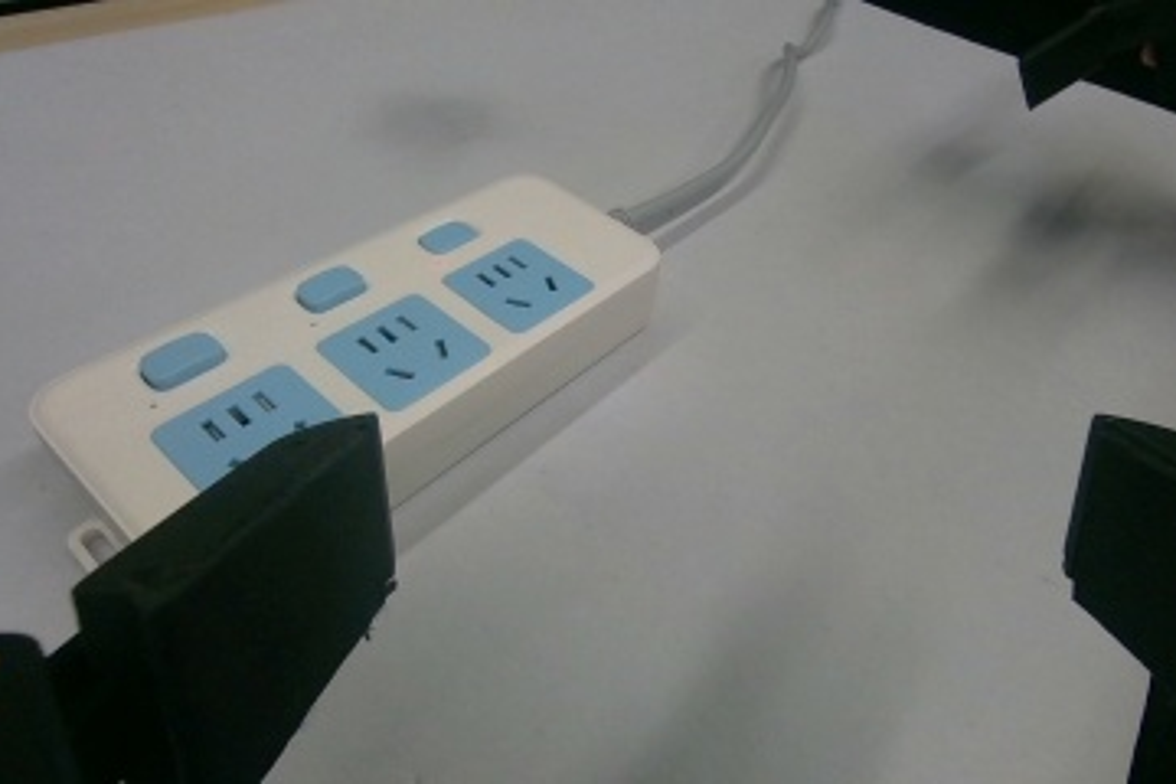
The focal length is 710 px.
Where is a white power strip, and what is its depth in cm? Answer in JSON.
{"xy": [429, 331], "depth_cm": 19.7}
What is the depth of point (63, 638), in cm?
15.8
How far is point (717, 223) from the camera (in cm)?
30.8
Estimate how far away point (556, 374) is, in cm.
21.9
